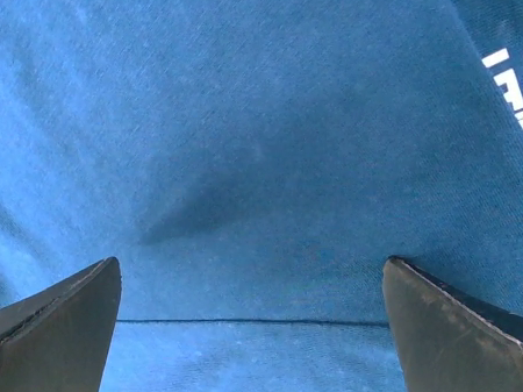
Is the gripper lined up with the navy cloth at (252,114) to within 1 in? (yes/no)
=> No.
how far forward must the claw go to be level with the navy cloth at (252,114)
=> 0.9 in.
